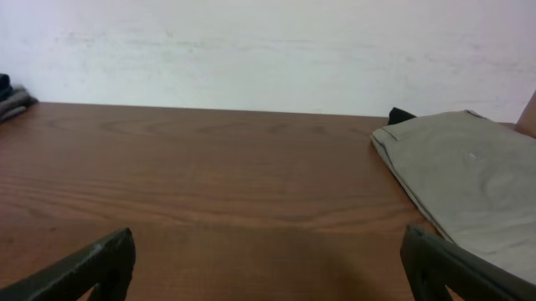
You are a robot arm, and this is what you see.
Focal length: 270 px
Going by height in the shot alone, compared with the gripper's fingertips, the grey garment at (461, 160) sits higher.
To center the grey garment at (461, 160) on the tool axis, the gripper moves 28 cm to the right and 11 cm down.
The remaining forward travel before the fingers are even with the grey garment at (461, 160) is 28 cm.
